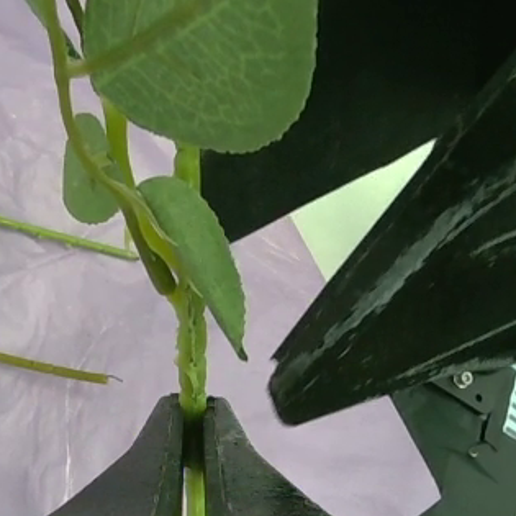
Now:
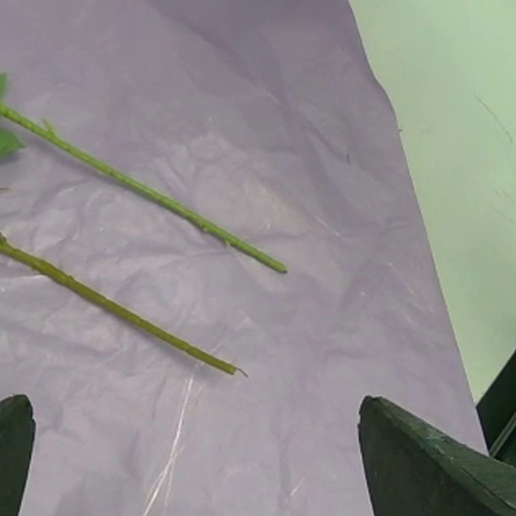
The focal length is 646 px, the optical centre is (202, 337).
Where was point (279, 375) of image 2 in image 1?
[157, 367]
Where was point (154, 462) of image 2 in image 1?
[51, 495]
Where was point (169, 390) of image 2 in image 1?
[47, 417]
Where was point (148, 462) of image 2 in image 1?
[44, 497]
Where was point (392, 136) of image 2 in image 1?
hidden
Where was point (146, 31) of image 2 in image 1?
out of view
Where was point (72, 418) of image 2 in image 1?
out of view
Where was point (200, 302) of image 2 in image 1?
[56, 314]
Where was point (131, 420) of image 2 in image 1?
[15, 459]
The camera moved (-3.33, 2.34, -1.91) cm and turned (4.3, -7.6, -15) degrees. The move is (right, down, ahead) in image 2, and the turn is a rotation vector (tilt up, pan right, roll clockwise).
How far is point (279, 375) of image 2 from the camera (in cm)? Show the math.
Match in image 1: (157, 367)
Lens distortion: small
Without the rotation = (157, 367) rotated by (-4.3, 7.6, 15) degrees = (229, 414)
Disparity in x = 229 - 279 = -50 px
Pixels from centre = 229 - 202 = 27 px
Depth = (focal length * move right - pixels from centre * move ahead) / disparity = (646 * (-3.33) - 27 * (-1.91)) / (-50) = (-2151.18 - (-51.57)) / (-50) = -2099.61 / (-50) = 42.0 cm
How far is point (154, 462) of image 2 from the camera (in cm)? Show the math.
Match in image 1: (51, 495)
Lens distortion: small
Without the rotation = (51, 495) rotated by (-4.3, 7.6, 15) degrees = (95, 509)
Disparity in x = 95 - 154 = -59 px
Pixels from centre = 95 - 202 = -107 px
Depth = (focal length * move right - pixels from centre * move ahead) / disparity = (646 * (-3.33) - (-107) * (-1.91)) / (-59) = (-2151.18 - 204.37) / (-59) = -2355.55 / (-59) = 39.9 cm
